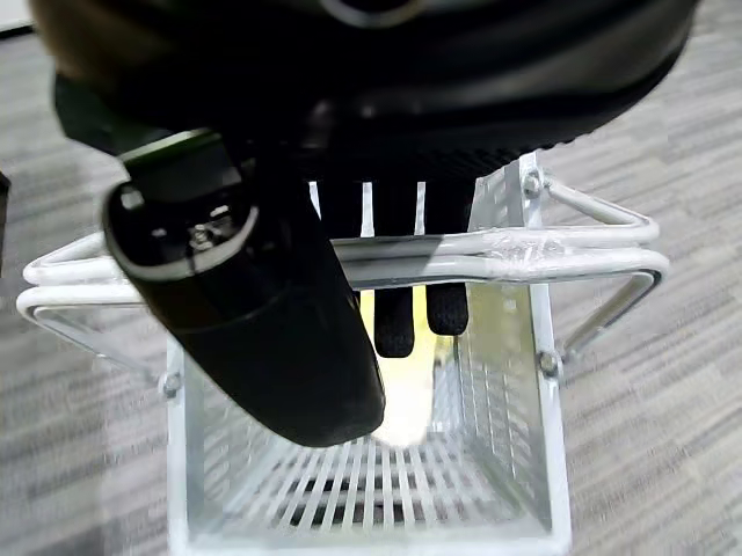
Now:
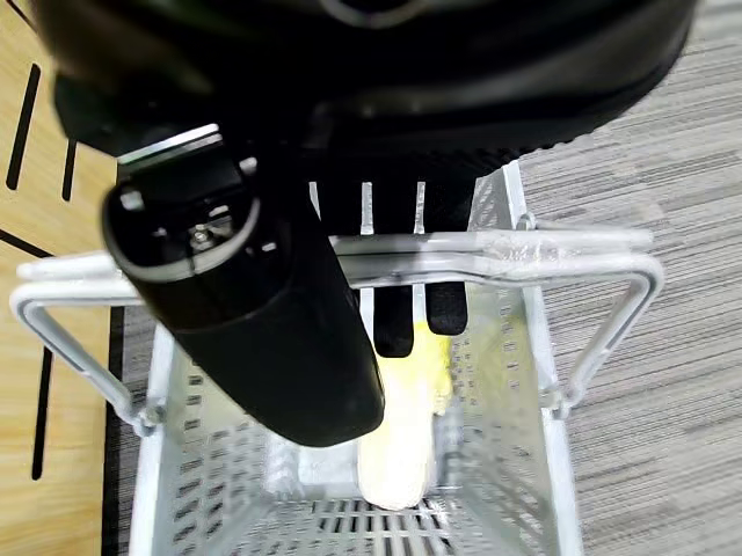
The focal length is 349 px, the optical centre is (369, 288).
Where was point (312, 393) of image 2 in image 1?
on the gripper
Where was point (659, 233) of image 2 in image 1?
hidden
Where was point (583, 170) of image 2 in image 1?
hidden
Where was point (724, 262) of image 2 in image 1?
hidden
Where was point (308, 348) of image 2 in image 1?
on the gripper
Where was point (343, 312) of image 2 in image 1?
on the gripper
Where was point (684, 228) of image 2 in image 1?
hidden
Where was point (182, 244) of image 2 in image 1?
on the gripper
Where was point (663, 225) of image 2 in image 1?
hidden
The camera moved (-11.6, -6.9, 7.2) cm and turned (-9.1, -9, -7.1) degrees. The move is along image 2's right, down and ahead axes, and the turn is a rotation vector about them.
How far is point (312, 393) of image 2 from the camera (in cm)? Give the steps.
In image 1: it moves with the camera, so can't triangulate
Depth ≈ 7.4 cm
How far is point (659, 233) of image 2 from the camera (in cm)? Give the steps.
In image 1: hidden, so can't triangulate
Depth ≈ 68.3 cm
